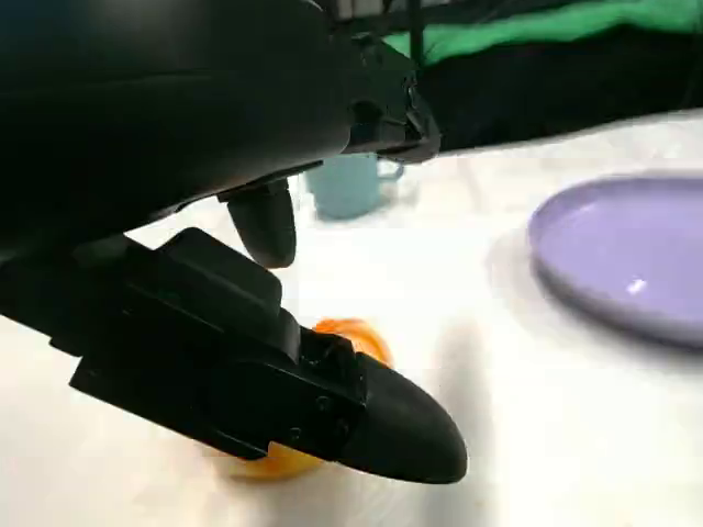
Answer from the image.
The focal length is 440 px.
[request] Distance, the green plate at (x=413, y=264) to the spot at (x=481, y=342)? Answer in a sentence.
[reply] I can't see the green plate here.
